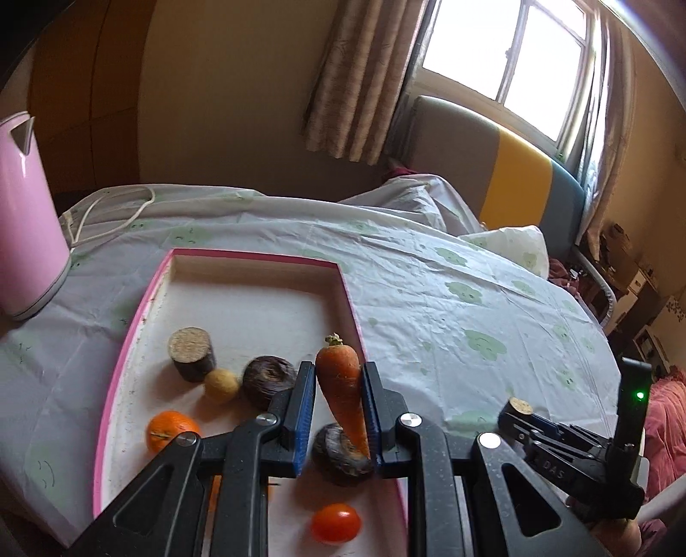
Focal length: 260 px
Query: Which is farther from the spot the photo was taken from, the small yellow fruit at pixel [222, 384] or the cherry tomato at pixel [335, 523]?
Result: small yellow fruit
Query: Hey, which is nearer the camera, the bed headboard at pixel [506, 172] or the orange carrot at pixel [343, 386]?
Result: orange carrot
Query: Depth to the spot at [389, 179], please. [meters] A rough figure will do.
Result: 0.83
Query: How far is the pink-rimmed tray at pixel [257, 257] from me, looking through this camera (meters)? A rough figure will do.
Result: 0.27
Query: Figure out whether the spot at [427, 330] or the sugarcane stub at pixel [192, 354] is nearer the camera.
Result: sugarcane stub at pixel [192, 354]
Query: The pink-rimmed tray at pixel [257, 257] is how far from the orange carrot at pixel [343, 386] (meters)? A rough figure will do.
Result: 0.19
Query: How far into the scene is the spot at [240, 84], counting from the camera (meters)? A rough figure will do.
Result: 0.87
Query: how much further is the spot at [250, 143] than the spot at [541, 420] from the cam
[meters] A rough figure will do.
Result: 0.89
